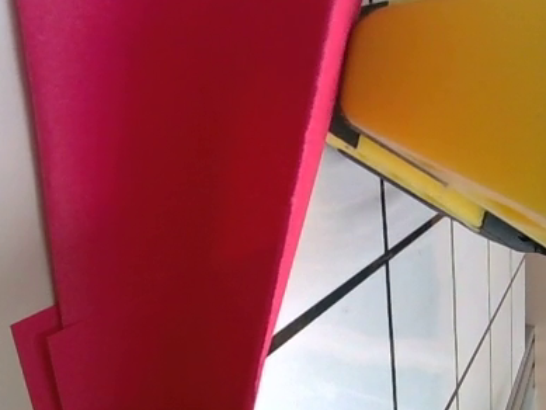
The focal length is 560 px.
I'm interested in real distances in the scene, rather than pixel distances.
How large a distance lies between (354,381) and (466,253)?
0.555 ft

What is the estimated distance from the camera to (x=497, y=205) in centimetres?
8.6

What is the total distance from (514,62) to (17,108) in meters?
0.064

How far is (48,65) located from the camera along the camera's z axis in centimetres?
7.5

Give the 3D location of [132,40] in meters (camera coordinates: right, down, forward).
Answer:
(-0.020, -0.023, 0.079)

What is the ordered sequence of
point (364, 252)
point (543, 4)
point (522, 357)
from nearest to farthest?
point (543, 4) → point (364, 252) → point (522, 357)

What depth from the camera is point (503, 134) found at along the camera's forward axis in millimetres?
71

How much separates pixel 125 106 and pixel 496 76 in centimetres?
4.9

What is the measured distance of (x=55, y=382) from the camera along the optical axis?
77 millimetres

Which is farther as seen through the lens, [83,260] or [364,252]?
[364,252]

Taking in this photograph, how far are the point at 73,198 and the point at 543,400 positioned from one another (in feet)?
2.313

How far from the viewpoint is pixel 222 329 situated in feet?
0.280

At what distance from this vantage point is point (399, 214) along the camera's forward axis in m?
0.216

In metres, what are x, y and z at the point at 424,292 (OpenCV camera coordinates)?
(0.066, 0.039, 0.247)

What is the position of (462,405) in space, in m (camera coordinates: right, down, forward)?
(0.108, 0.115, 0.317)

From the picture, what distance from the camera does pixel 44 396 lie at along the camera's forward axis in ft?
0.249

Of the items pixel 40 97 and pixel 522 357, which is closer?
pixel 40 97

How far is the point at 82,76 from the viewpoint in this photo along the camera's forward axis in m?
0.077

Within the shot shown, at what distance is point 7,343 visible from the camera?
7.1cm

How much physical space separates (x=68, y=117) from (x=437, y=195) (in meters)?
0.086

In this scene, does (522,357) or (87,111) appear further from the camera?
(522,357)

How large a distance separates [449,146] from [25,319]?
62mm

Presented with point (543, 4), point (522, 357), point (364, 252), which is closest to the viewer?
point (543, 4)
